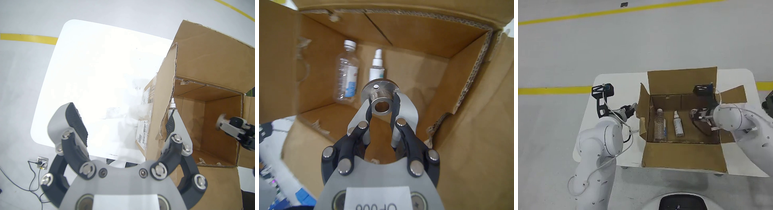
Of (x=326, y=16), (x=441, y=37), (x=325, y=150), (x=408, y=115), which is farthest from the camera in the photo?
(x=326, y=16)

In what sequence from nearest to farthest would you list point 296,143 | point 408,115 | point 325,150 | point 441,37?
point 325,150 < point 408,115 < point 441,37 < point 296,143

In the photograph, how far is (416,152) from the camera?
64mm

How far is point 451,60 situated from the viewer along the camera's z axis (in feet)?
0.62

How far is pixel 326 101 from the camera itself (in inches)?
11.03

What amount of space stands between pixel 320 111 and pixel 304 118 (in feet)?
0.14

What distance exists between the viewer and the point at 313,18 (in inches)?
6.99

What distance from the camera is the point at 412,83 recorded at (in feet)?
0.83

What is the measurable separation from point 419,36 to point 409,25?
3.3 centimetres

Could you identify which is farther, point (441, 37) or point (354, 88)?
point (354, 88)

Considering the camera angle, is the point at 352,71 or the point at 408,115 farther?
the point at 352,71

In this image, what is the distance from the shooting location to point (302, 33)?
0.18m

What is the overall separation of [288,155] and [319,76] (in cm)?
20.2

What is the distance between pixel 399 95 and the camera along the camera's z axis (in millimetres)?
116

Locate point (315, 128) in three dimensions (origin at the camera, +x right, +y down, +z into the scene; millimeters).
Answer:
(-147, 60, 208)

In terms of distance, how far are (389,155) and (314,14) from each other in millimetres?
304

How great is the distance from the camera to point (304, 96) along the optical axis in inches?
8.53

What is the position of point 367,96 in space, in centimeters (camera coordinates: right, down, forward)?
(-2.1, -0.7, 13.9)

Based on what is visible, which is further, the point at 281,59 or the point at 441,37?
the point at 281,59

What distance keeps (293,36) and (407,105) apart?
9.37 inches

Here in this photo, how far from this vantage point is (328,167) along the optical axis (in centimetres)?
6.1

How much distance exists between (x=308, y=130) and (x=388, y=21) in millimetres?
255

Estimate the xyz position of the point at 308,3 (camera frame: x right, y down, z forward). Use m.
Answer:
(-0.117, -0.157, 0.135)
